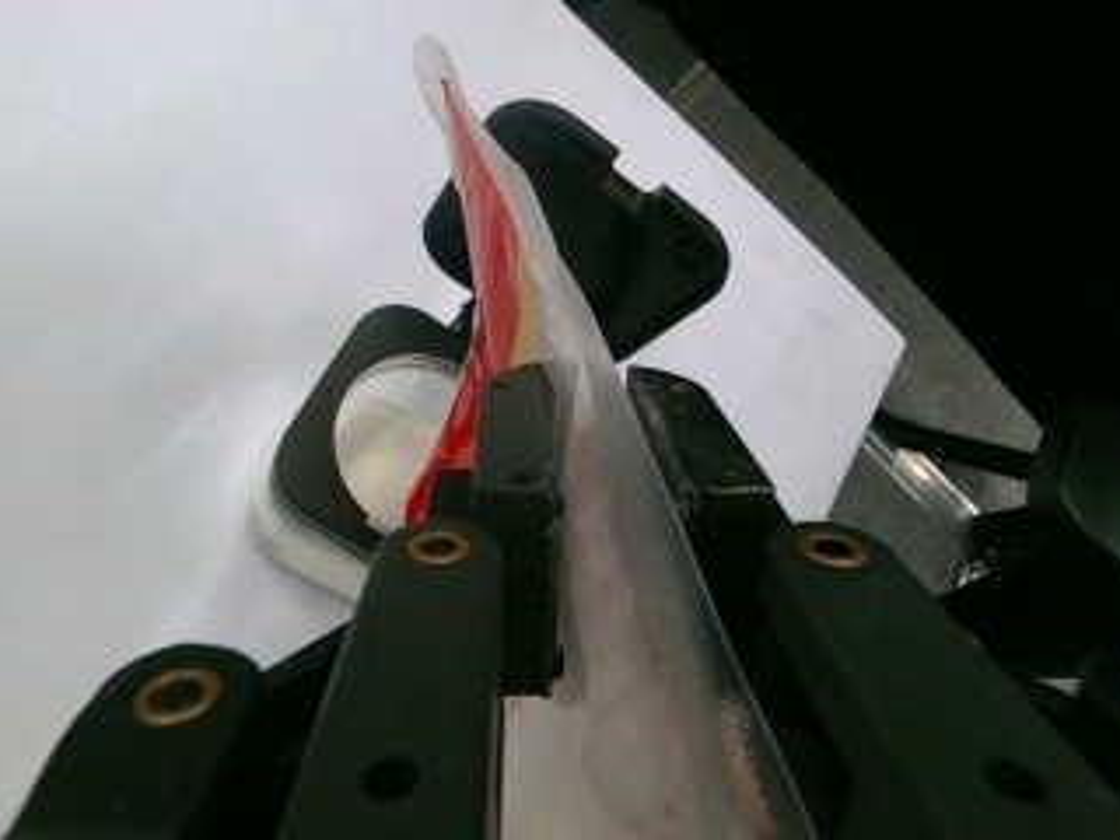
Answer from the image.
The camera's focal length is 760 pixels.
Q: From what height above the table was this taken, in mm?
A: The camera is at 286 millimeters.
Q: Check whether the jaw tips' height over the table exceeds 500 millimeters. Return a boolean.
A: False.
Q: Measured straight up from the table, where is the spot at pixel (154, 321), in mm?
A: Its height is 0 millimeters.
